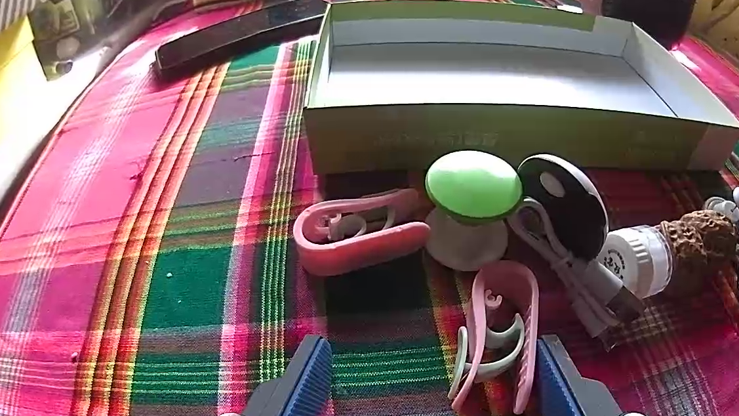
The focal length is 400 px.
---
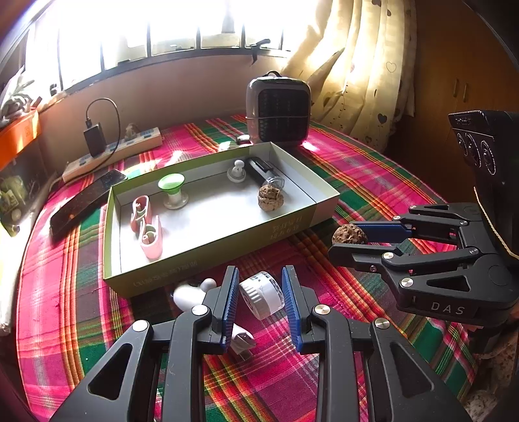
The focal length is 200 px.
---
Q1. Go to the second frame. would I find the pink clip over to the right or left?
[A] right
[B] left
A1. [B] left

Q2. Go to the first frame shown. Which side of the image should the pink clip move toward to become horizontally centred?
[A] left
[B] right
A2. [A] left

